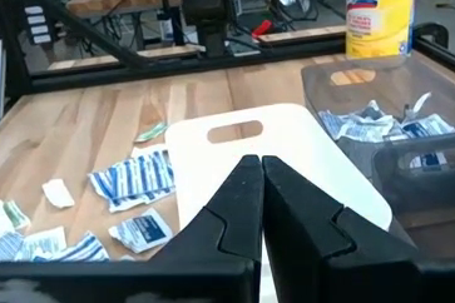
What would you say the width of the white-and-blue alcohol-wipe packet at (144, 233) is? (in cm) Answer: about 4.3 centimetres
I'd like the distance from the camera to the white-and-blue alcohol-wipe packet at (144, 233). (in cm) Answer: about 37.5 centimetres
